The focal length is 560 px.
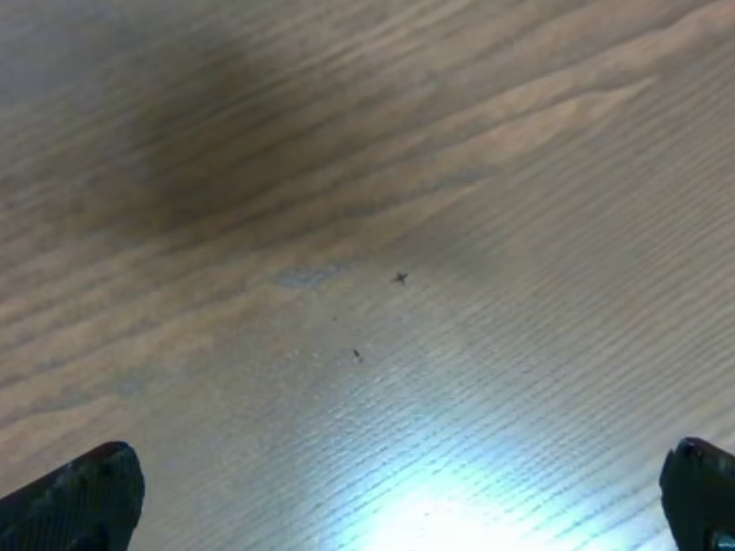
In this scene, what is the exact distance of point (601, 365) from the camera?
246 mm

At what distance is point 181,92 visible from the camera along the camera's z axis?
25.3 centimetres

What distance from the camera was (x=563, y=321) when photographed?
24.8cm

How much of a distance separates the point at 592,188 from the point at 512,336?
0.264 feet

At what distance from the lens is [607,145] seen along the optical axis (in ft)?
0.844

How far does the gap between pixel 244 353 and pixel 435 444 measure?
0.091 metres

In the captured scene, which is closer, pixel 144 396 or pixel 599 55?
pixel 144 396

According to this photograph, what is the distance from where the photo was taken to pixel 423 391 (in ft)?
0.796

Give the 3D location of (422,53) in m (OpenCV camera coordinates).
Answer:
(0.026, -0.104, 0.259)

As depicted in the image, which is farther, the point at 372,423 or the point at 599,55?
the point at 599,55

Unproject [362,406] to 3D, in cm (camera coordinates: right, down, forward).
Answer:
(-0.2, 5.7, 24.1)

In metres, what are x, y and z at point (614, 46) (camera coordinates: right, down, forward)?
(0.122, -0.112, 0.263)

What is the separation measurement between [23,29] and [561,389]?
28.8 centimetres

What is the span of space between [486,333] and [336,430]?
7.8 centimetres

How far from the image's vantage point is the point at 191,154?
0.250 metres

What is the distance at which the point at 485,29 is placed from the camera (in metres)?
0.261

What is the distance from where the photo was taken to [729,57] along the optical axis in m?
0.264

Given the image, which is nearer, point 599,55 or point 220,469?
point 220,469

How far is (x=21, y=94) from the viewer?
250mm

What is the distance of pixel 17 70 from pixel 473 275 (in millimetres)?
220

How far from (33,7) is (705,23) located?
31.9 cm
